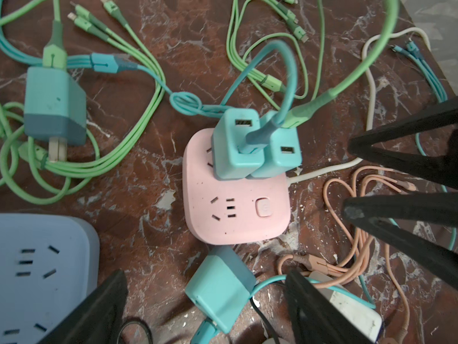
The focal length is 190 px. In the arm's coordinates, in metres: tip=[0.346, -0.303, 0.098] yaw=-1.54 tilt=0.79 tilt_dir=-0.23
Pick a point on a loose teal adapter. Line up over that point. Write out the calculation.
Loose teal adapter: pixel (218, 286)
Where the gripper would land: (180, 259)
Gap right in the image: about 0.026 m
Gap up in the image: about -0.015 m
Image right, in the arm's axes = (cos(yaw), sin(yaw)) = (cos(-1.54), sin(-1.54)) = (0.031, -1.000)
Image up, in the arm's axes = (-sin(yaw), cos(yaw)) = (1.000, 0.031)
Move = gap right * image right + gap up * image up = 0.026 * (0.031, -1.000) + (-0.015) * (1.000, 0.031) = (-0.014, -0.026) m
New position = tip + move = (0.346, -0.303) + (-0.014, -0.026) = (0.332, -0.329) m
Length of the move = sqrt((-0.014)^2 + (-0.026)^2) = 0.030 m
Already lined up (within 0.02 m)? 0.030 >= 0.02, so no
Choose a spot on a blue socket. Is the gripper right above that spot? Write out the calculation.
Blue socket: pixel (7, 268)
Where the gripper would land: (180, 259)
Gap right in the image: about -0.112 m
Gap up in the image: about 0.002 m
Image right, in the arm's axes = (cos(yaw), sin(yaw)) = (cos(-1.54), sin(-1.54)) = (0.031, -1.000)
Image up, in the arm's axes = (-sin(yaw), cos(yaw)) = (1.000, 0.031)
Move = gap right * image right + gap up * image up = -0.112 * (0.031, -1.000) + 0.002 * (1.000, 0.031) = (-0.001, 0.112) m
New position = tip + move = (0.346, -0.303) + (-0.001, 0.112) = (0.345, -0.191) m
Length of the move = sqrt((-0.001)^2 + 0.112^2) = 0.112 m
Lined up (within 0.02 m)? 0.112 >= 0.02, so no
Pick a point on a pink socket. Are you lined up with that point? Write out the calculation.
Pink socket: pixel (236, 214)
Where the gripper would land: (180, 259)
Gap right in the image: about 0.042 m
Gap up in the image: about 0.036 m
Image right, in the arm's axes = (cos(yaw), sin(yaw)) = (cos(-1.54), sin(-1.54)) = (0.031, -1.000)
Image up, in the arm's axes = (-sin(yaw), cos(yaw)) = (1.000, 0.031)
Move = gap right * image right + gap up * image up = 0.042 * (0.031, -1.000) + 0.036 * (1.000, 0.031) = (0.037, -0.041) m
New position = tip + move = (0.346, -0.303) + (0.037, -0.041) = (0.383, -0.344) m
Length of the move = sqrt(0.037^2 + (-0.041)^2) = 0.055 m
Lined up (within 0.02 m)? 0.055 >= 0.02, so no
